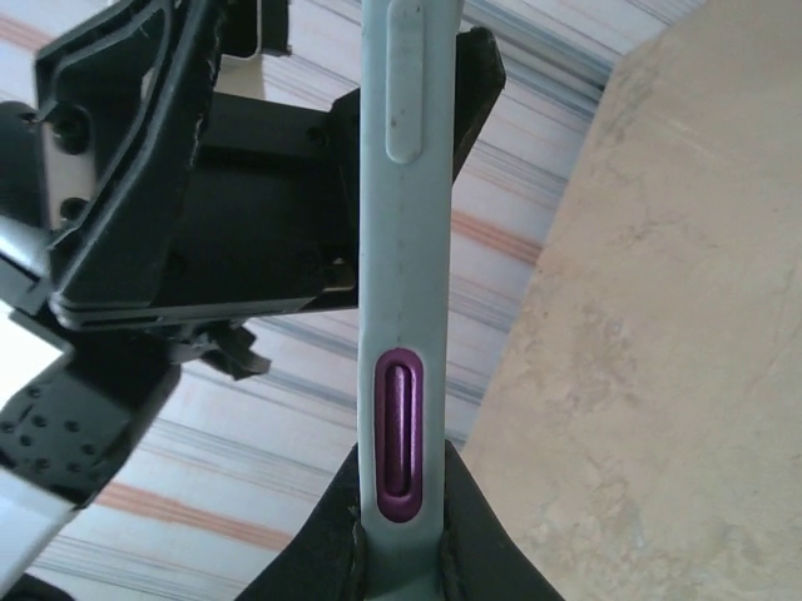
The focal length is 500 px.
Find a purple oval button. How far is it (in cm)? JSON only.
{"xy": [399, 432], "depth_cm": 6.6}
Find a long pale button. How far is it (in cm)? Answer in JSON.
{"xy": [402, 82], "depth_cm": 5.9}
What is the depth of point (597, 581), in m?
0.358
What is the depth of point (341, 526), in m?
0.066
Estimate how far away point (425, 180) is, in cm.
6.2
